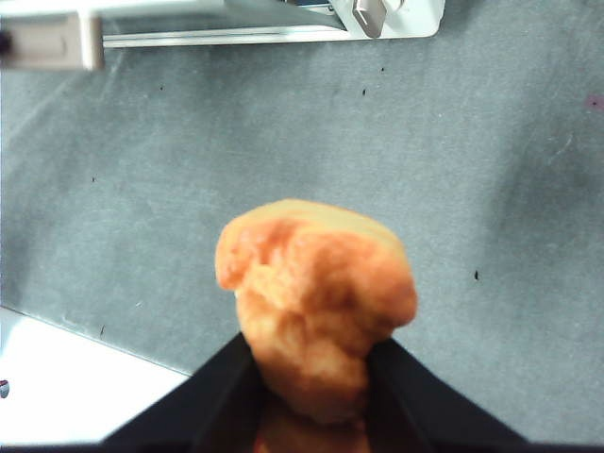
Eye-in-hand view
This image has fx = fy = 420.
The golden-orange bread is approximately 3.9 cm in width.
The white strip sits 43.3 cm from the camera.
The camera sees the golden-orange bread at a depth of 8.7 cm.
